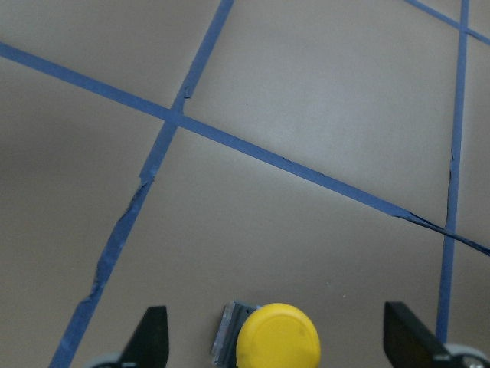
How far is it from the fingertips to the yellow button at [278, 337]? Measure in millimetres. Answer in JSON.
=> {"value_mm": 11}
